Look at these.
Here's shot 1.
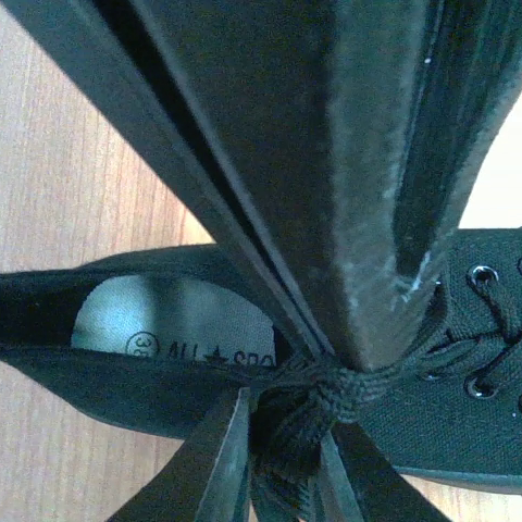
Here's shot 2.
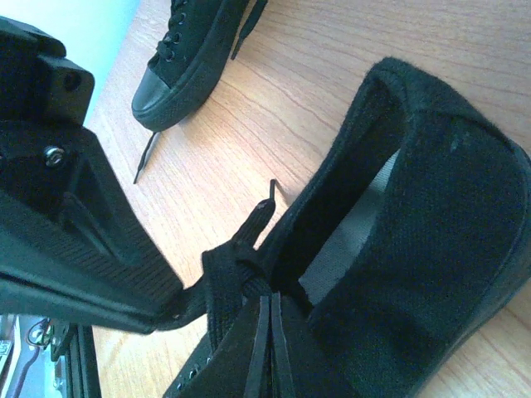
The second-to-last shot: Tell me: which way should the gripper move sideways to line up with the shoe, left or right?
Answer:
right
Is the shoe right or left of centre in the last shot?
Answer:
left
